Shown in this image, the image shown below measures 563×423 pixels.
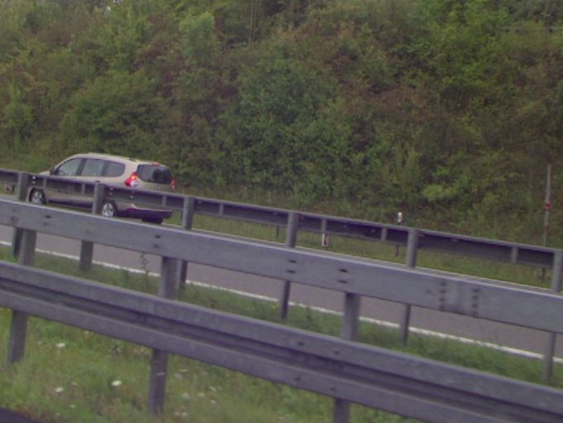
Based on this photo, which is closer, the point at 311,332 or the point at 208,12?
the point at 311,332

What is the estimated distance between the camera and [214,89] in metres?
34.2

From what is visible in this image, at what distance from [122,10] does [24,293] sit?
38.1 m

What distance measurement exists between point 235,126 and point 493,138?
9.81 metres

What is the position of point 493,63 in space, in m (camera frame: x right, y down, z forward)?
(8.59, -5.84, 33.84)

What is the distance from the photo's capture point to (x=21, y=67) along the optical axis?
44.7 metres

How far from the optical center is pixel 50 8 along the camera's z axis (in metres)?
55.1

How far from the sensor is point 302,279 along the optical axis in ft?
16.0

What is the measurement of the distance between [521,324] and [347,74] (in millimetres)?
29224

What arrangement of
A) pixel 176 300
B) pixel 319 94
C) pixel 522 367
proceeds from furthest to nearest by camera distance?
pixel 319 94 → pixel 522 367 → pixel 176 300

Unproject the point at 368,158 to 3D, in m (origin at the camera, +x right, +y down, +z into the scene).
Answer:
(3.14, -1.89, 30.35)

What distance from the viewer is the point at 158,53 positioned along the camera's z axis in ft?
123

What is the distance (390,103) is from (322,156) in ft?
11.0

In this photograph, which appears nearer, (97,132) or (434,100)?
(434,100)

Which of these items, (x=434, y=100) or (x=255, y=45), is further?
(x=255, y=45)

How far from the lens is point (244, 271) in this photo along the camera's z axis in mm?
5032

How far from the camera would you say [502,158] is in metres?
28.3

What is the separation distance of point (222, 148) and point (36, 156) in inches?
481

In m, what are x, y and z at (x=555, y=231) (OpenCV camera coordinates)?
(8.16, 0.55, 25.02)

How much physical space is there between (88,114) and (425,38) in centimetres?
1561

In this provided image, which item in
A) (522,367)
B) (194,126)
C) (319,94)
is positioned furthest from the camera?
(194,126)

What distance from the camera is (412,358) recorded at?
25.1ft

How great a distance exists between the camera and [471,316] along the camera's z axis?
439 cm
